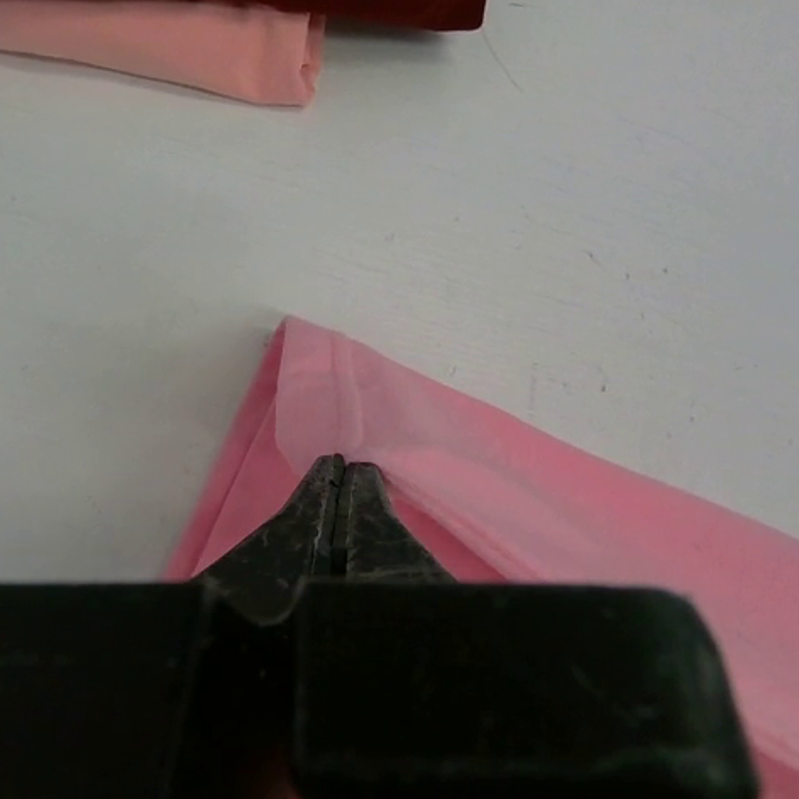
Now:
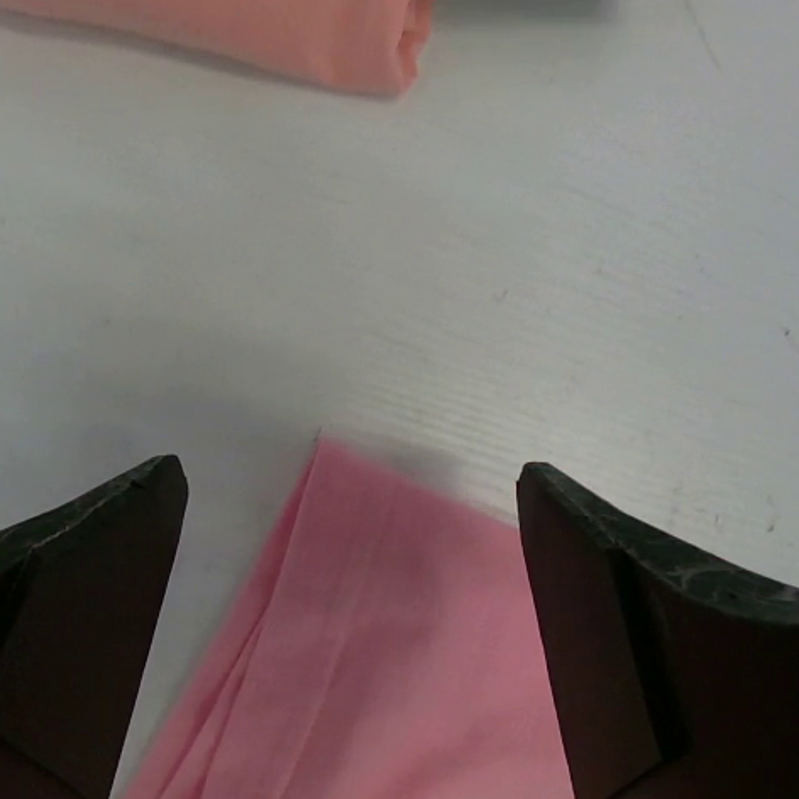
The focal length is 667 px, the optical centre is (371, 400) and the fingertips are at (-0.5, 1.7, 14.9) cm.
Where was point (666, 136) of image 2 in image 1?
[492, 132]
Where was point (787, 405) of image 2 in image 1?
[600, 304]
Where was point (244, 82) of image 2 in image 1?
[192, 102]
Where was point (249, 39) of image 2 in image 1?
[197, 69]
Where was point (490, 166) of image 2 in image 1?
[372, 153]
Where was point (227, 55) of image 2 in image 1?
[180, 81]
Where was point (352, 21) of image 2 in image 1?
[269, 54]
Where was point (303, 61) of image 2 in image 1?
[236, 85]
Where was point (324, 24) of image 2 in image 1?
[249, 57]
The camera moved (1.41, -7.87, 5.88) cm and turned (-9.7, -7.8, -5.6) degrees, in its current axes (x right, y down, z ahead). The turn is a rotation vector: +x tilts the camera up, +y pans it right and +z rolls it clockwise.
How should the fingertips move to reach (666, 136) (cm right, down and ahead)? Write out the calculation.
In image 1: (492, 132)
Lens distortion: small
Corrected for the turn = (492, 132) rotated by (9.7, 7.8, 5.6) degrees = (640, -4)
Shift in y = -4 − 136 = -140 px
Pixels from centre = -4 − 400 = -404 px
Depth = (focal length × move down − pixels from centre × move ahead) ÷ shift = (667 × (-7.87) − (-404) × 5.88) ÷ (-140) = (-5249.29 − (-2375.52)) ÷ (-140) = -2873.77 ÷ (-140) = 20.5 cm
Right of the camera ≈ 9.2 cm
Down from the camera ≈ -8.2 cm
From the fingertips = (right, down, depth) − fingertips = (9.2, -8.2, 20.5) − (-0.5, 1.7, 14.9) = (9.7, -9.9, 5.6) cm
Would closing now pinch that exact spot? no
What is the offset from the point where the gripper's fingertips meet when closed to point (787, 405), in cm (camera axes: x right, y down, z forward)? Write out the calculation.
In image 1: (600, 304)
Lens distortion: small
Corrected for the turn = (600, 304) rotated by (9.7, 7.8, 5.6) degrees = (734, 205)
Shift in y = 205 − 405 = -200 px
Pixels from centre = 205 − 400 = -195 px
Depth = (focal length × move down − pixels from centre × move ahead) ÷ shift = (667 × (-7.87) − (-195) × 5.88) ÷ (-200) = (-5249.29 − (-1146.6)) ÷ (-200) = -4102.69 ÷ (-200) = 20.5 cm
Right of the camera ≈ 13.0 cm
Down from the camera ≈ 0.1 cm
From the fingertips = (right, down, depth) − fingertips = (13.0, 0.1, 20.5) − (-0.5, 1.7, 14.9) = (13.5, -1.6, 5.6) cm
Would closing now pinch that exact spot? no
